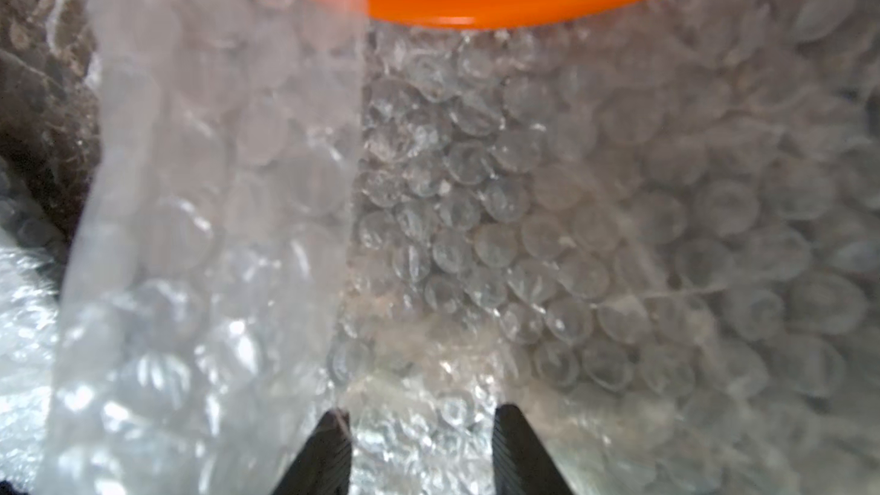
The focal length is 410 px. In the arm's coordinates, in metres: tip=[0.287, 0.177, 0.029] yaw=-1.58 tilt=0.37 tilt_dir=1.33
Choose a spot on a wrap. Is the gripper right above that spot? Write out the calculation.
Wrap: at (659, 214)
Going straight down, the gripper lands at: (446, 371)
Gap right in the image ≈ 0.042 m
Gap up in the image ≈ 0.051 m
Image right, in the arm's axes = (cos(yaw), sin(yaw)) = (cos(-1.58), sin(-1.58)) = (-0.009, -1.000)
Image up, in the arm's axes = (-sin(yaw), cos(yaw)) = (1.000, -0.009)
Move = gap right * image right + gap up * image up = 0.042 * (-0.009, -1.000) + 0.051 * (1.000, -0.009) = (0.051, -0.042) m
Goal = tip + move = (0.287, 0.177) + (0.051, -0.042) = (0.338, 0.135) m
Length of the move = sqrt(0.051^2 + (-0.042)^2) = 0.066 m
Lined up (within 0.02 m)? 0.066 >= 0.02, so no
